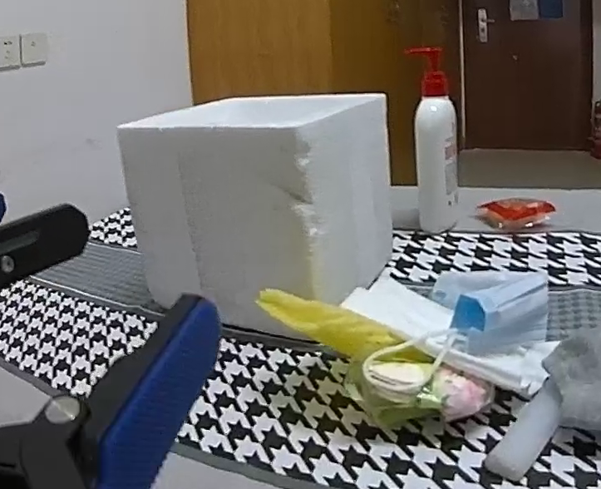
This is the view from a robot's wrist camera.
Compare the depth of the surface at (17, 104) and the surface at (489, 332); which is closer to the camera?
The surface at (489, 332)

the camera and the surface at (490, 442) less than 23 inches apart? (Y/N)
Y

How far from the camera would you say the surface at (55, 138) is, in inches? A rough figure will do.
53 inches

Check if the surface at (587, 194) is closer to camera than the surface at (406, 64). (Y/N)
Y

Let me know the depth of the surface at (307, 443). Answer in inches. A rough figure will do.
11 inches

